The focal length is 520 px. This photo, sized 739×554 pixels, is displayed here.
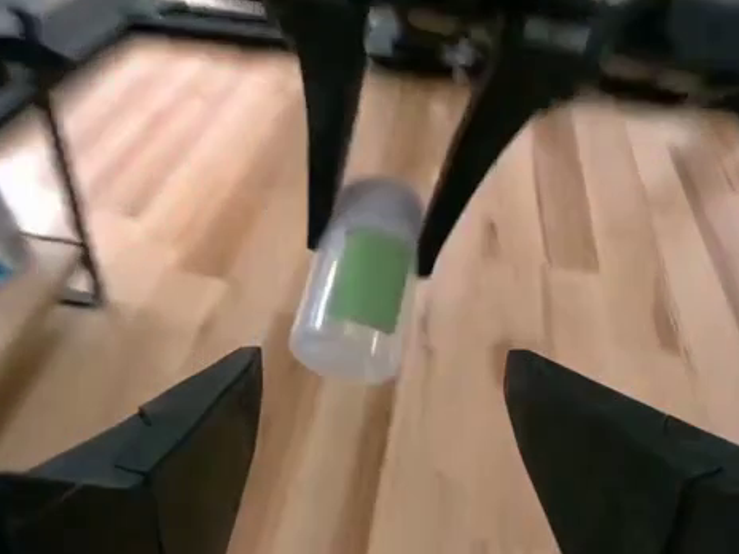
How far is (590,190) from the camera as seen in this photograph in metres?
0.478

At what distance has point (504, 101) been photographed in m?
0.155

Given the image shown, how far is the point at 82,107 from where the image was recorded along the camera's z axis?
1.733ft

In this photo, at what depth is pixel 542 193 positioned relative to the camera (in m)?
0.470

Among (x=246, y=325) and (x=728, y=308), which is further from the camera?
(x=728, y=308)

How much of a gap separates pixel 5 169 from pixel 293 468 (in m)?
0.386

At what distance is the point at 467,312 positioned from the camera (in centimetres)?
36.4

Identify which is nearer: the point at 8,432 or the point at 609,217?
the point at 8,432

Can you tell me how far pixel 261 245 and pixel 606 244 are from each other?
0.905 ft

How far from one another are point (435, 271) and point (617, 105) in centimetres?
36.6

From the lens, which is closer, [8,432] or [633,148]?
[8,432]

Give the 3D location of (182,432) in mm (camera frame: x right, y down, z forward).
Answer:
(-25, 20, 67)

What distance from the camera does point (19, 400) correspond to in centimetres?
29.1

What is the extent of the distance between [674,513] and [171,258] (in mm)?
371

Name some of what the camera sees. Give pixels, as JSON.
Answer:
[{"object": "clear bottle", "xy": [360, 284]}]

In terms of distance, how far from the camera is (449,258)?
0.401 meters

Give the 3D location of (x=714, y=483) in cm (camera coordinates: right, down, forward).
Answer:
(3.8, 2.3, 5.8)

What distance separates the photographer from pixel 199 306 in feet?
1.154
